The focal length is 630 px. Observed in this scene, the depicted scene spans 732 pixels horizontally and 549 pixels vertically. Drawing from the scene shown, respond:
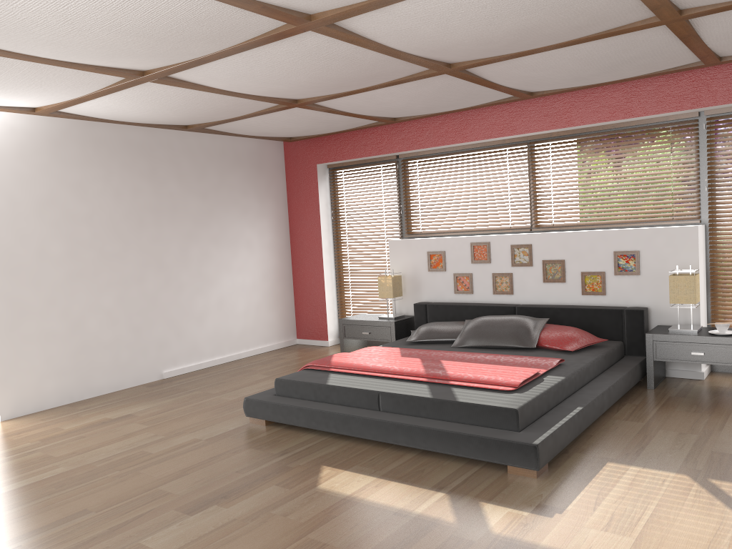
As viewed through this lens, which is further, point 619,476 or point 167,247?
point 167,247

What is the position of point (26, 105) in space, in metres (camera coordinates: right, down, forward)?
(-2.47, -1.23, 4.61)

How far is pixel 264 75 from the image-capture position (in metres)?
3.99

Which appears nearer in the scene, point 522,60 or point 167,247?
point 522,60

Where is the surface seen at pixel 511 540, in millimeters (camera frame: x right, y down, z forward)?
(606, 1107, 2642)

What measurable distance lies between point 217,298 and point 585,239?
3716mm

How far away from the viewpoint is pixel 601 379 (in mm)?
4419

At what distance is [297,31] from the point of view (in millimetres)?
3255

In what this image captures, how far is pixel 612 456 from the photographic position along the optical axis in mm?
3488

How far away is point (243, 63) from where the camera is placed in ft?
12.3

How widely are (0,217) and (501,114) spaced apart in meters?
4.34

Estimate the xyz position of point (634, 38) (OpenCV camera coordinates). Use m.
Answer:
(1.61, -1.41, 3.79)

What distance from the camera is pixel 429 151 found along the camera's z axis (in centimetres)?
651

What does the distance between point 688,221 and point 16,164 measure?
544 cm

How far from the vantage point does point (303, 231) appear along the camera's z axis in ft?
24.4

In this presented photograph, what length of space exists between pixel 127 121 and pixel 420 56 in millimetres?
2803

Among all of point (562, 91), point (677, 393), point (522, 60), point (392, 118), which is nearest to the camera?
point (522, 60)

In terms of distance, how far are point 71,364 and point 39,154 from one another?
178 cm

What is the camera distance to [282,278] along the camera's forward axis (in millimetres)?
7487

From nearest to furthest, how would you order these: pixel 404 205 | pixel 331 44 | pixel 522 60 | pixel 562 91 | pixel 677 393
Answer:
pixel 331 44 < pixel 522 60 < pixel 677 393 < pixel 562 91 < pixel 404 205

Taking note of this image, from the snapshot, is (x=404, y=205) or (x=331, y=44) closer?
(x=331, y=44)

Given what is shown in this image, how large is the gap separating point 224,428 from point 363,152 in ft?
11.5

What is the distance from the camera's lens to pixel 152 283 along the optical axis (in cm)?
607
